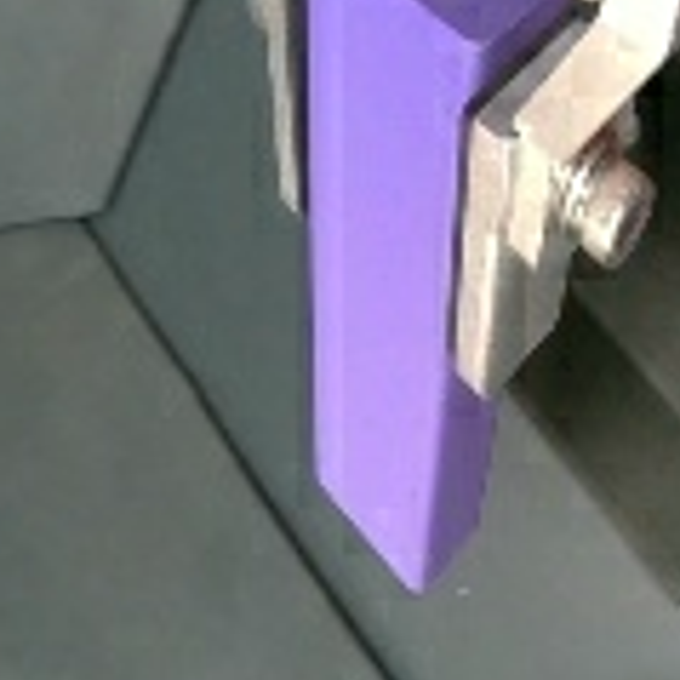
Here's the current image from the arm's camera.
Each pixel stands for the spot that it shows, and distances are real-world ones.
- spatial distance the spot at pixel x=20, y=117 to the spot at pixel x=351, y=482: 31 centimetres
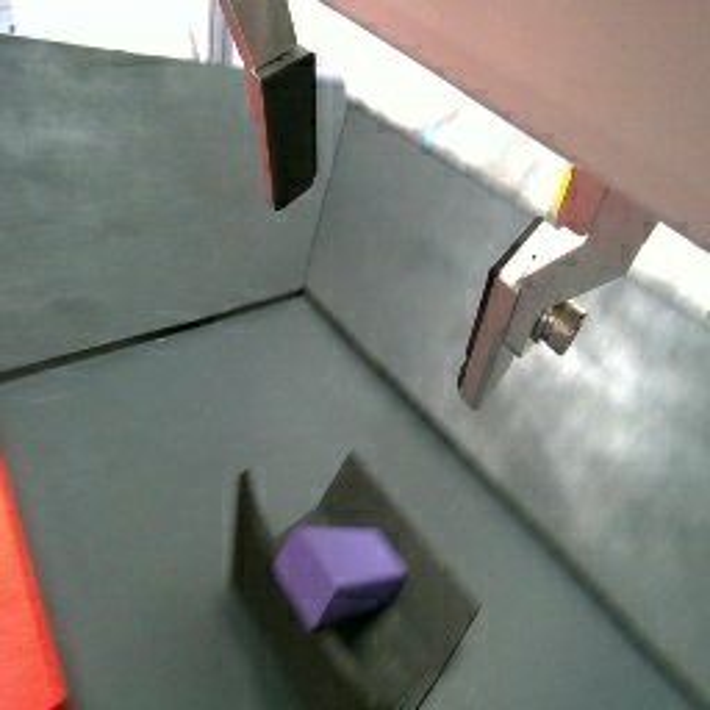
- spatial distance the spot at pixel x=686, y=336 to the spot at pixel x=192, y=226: 47 centimetres
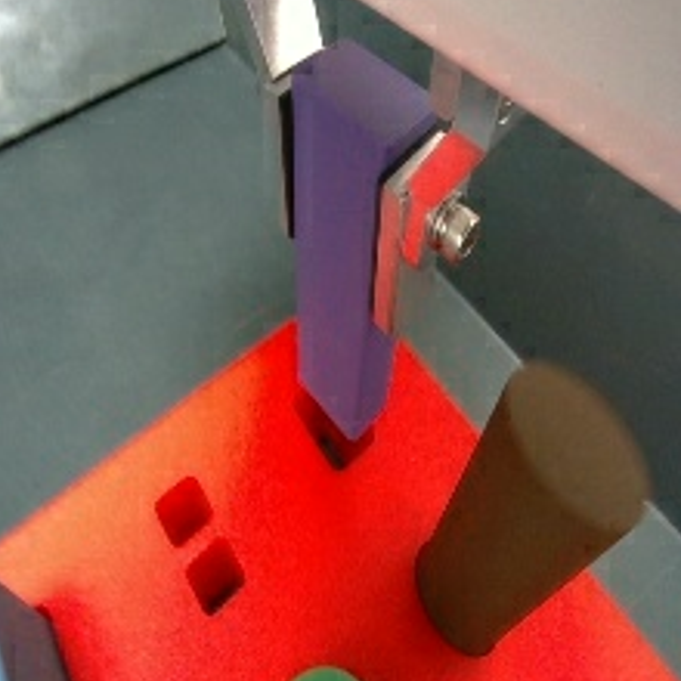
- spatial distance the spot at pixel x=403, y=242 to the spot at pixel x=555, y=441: 5 centimetres
